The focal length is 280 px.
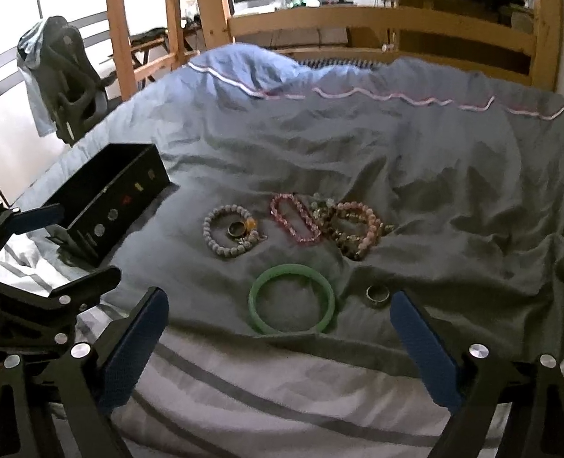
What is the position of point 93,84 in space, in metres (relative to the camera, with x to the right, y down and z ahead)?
(-0.976, -0.731, 1.085)

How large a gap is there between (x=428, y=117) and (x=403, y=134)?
0.093 metres

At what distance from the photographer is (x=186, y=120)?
47.5cm

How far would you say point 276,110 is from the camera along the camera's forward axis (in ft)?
1.614

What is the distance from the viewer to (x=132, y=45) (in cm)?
153.4

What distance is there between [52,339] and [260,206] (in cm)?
25.8

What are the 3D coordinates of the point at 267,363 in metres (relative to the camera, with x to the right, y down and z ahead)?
(-0.010, 0.096, 0.189)

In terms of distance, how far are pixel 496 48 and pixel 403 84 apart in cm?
51.7

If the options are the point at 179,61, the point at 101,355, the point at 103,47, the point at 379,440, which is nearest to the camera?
the point at 101,355

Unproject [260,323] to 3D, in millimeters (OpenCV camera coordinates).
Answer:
(-17, 76, 220)

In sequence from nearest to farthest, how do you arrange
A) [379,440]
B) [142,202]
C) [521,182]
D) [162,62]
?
[379,440] < [521,182] < [142,202] < [162,62]

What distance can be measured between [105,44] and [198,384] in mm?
2796

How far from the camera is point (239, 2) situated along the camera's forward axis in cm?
149.3

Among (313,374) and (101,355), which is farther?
(313,374)

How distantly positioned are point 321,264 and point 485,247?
0.161 meters

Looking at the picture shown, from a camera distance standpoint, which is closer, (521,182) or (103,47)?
(521,182)

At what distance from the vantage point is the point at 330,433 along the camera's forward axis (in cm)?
14.7

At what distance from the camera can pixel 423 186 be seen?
284 millimetres

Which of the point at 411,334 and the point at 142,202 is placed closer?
the point at 411,334

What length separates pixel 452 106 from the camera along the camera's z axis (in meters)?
0.411

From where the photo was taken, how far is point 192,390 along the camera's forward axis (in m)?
0.170

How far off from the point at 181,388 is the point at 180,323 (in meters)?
0.060

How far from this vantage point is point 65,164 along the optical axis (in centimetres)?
40.2
